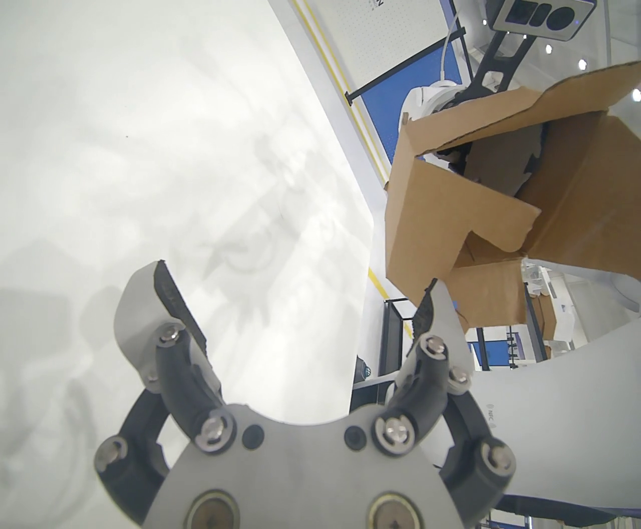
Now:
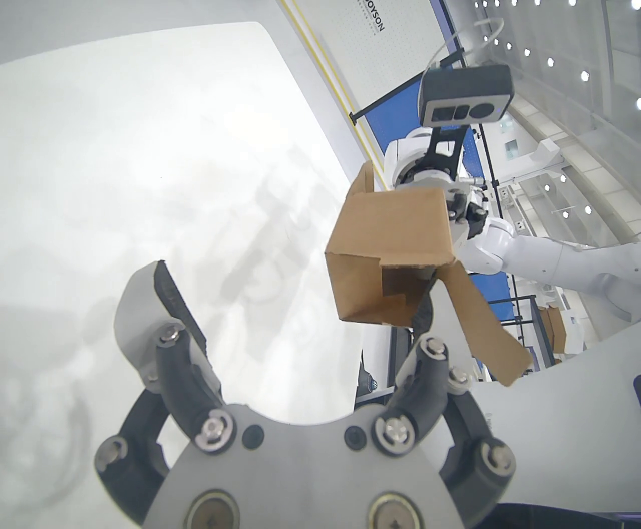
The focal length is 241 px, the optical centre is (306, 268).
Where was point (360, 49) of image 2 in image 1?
[358, 25]
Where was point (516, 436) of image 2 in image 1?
[514, 428]
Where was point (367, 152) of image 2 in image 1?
[363, 134]
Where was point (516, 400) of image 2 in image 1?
[518, 389]
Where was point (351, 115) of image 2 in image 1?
[347, 95]
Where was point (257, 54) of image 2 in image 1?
[247, 9]
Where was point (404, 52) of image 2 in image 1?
[403, 30]
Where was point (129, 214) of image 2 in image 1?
[87, 177]
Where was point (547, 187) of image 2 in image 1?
hidden
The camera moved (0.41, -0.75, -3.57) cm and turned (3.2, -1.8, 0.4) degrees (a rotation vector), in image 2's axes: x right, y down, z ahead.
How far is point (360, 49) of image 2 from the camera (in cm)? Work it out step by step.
Same point in image 1: (358, 25)
Lens distortion: too large to triangulate
Estimated depth ≈ 224.6 cm
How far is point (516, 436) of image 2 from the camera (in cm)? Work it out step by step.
Same point in image 1: (514, 428)
Lens distortion: too large to triangulate
Estimated depth ≈ 36.1 cm
